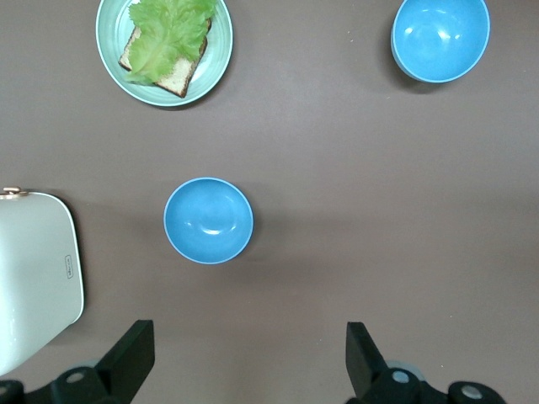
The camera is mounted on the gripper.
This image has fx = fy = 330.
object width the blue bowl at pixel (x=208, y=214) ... 13.8 cm
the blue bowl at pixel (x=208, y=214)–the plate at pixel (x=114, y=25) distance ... 31.6 cm
